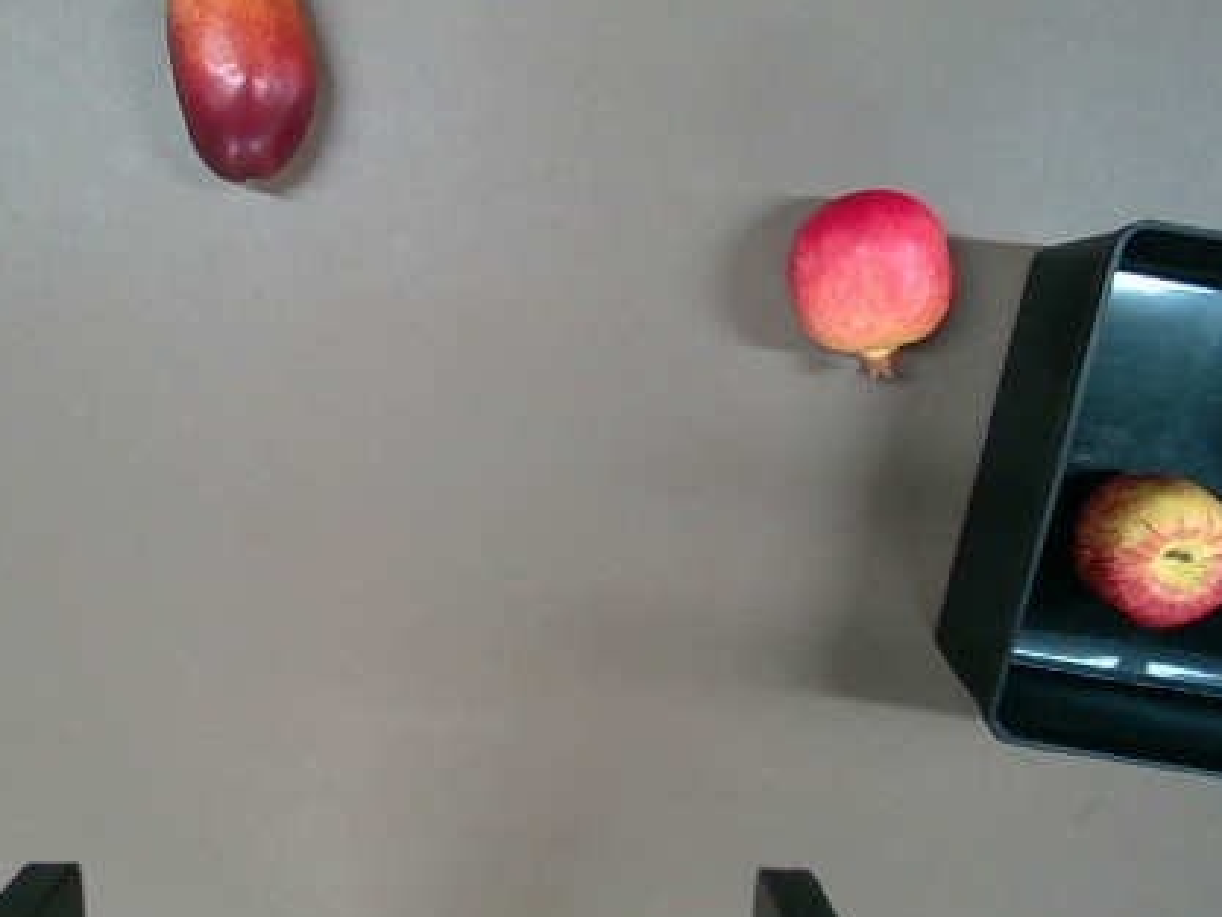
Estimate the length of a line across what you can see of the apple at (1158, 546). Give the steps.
True size ≈ 7.5 cm
Edge pixels: (1158, 476), (1158, 628)
Apparent size = 628 - 476 = 152 px
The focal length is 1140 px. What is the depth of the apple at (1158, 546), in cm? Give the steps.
Depth = focal length × true size / apparent size = 1140 × 7.5 / 152 = 56.2 cm
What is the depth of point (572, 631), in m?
0.631
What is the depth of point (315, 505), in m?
0.621
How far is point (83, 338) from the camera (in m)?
0.607
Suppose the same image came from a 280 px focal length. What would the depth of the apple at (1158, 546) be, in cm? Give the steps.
Depth = focal length × true size / apparent size = 280 × 7.5 / 152 = 13.8 cm
